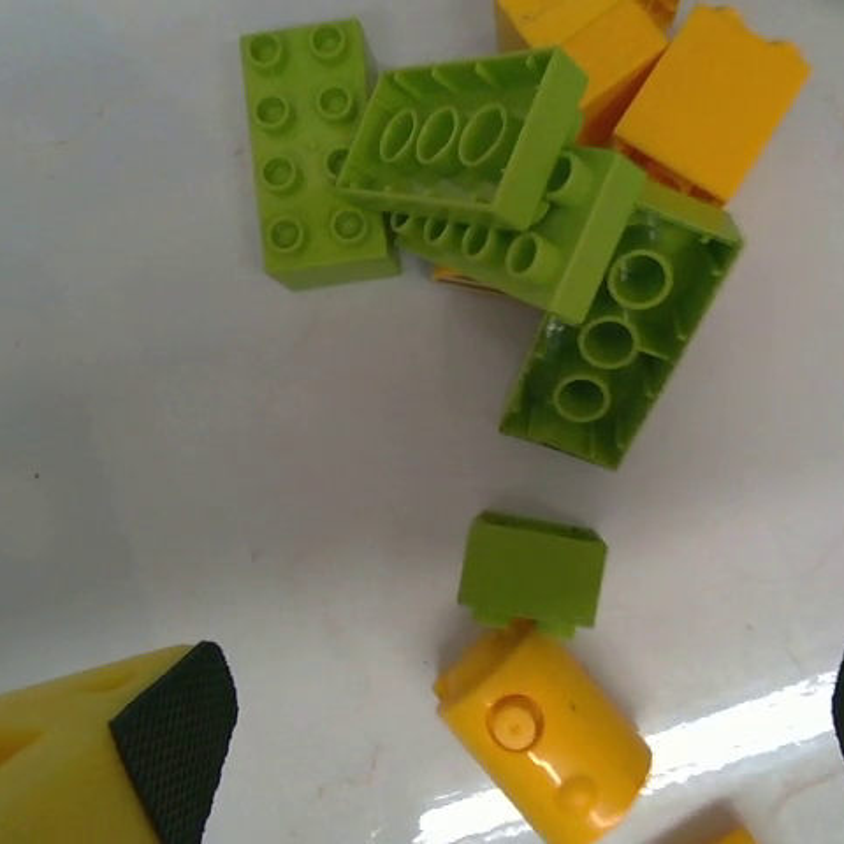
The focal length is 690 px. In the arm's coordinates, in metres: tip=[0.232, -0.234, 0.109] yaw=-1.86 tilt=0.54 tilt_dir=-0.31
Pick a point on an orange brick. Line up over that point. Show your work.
Orange brick: at (542, 728)
Spot straight below the gripper: (528, 601)
Error right in the image ≈ 0.003 m
Error up in the image ≈ -0.029 m
Image right, in the arm's axes = (cos(yaw), sin(yaw)) = (cos(-1.86), sin(-1.86)) = (-0.285, -0.958)
Image up, in the arm's axes = (-sin(yaw), cos(yaw)) = (0.958, -0.285)
Move = error right × image right + error up × image up = 0.003 × (-0.285, -0.958) + (-0.029) × (0.958, -0.285) = (-0.029, 0.005) m
Target = tip + move = (0.232, -0.234) + (-0.029, 0.005) = (0.203, -0.229) m
Distance to move = √((-0.029)² + 0.005²) = 0.029 m
Already lined up (within 0.02 m)? 0.029 ≥ 0.02, so no
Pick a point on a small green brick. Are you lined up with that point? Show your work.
Small green brick: at (531, 570)
Spot straight below the gripper: (528, 601)
Error right in the image ≈ 0.001 m
Error up in the image ≈ 0.007 m
Image right, in the arm's axes = (cos(yaw), sin(yaw)) = (cos(-1.86), sin(-1.86)) = (-0.285, -0.958)
Image up, in the arm's axes = (-sin(yaw), cos(yaw)) = (0.958, -0.285)
Move = error right × image right + error up × image up = 0.001 × (-0.285, -0.958) + 0.007 × (0.958, -0.285) = (0.006, -0.003) m
Target = tip + move = (0.232, -0.234) + (0.006, -0.003) = (0.238, -0.237) m
Distance to move = √(0.006² + (-0.003)²) = 0.007 m
Lined up (within 0.02 m)? 0.007 < 0.02, so yes
